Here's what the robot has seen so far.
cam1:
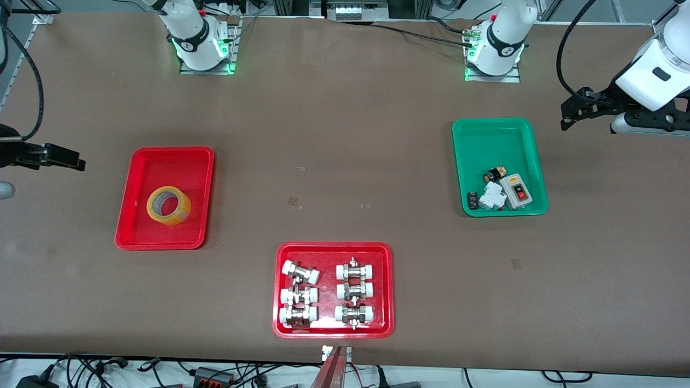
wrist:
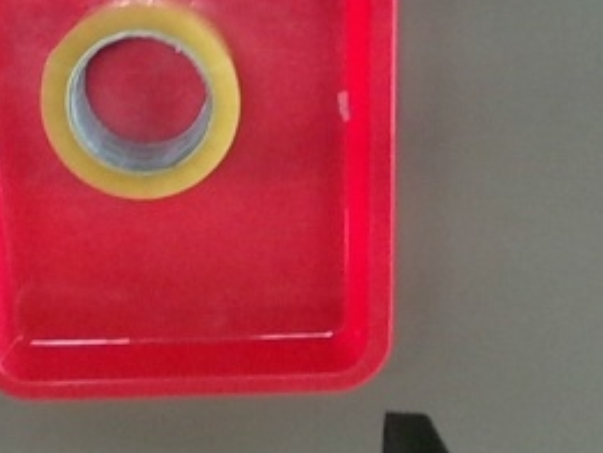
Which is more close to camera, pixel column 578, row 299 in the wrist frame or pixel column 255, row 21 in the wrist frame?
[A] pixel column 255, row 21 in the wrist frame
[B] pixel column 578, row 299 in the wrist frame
A
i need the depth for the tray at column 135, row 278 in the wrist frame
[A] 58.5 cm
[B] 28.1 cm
A
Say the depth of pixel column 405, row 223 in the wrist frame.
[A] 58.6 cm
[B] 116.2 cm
A
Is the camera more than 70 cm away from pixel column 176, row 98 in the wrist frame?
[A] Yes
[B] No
B
